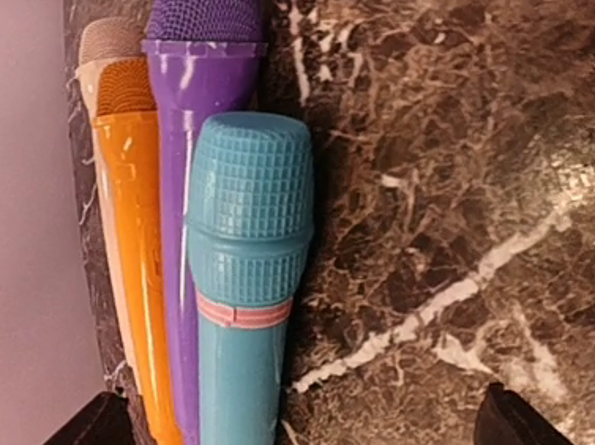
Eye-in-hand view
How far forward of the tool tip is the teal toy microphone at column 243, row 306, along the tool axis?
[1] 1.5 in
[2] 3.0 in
2
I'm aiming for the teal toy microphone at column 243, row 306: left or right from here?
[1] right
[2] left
2
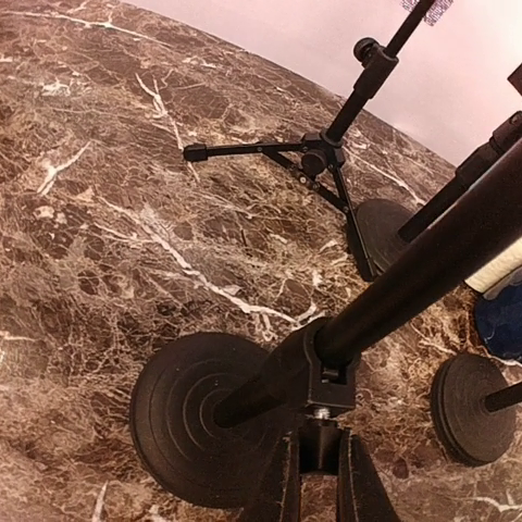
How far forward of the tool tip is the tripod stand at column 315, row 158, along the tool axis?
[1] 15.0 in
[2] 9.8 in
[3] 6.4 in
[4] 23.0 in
2
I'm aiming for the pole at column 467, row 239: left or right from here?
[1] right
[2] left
1
